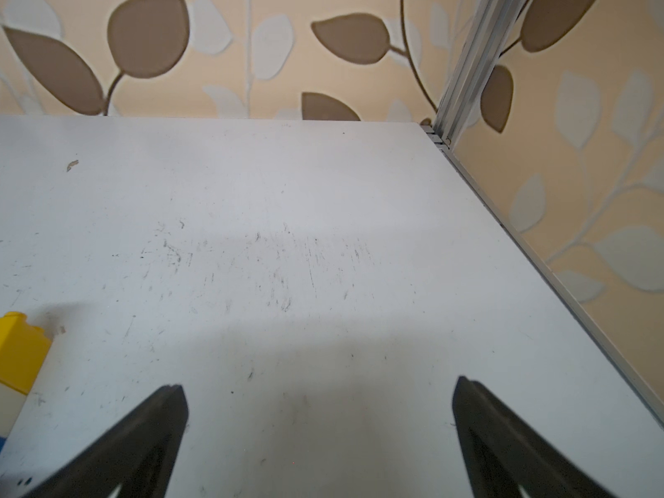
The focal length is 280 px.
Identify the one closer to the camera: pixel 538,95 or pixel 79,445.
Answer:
pixel 79,445
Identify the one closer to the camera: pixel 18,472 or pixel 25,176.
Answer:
pixel 18,472
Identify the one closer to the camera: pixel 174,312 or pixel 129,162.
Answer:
pixel 174,312
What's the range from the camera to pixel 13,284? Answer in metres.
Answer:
0.188 meters
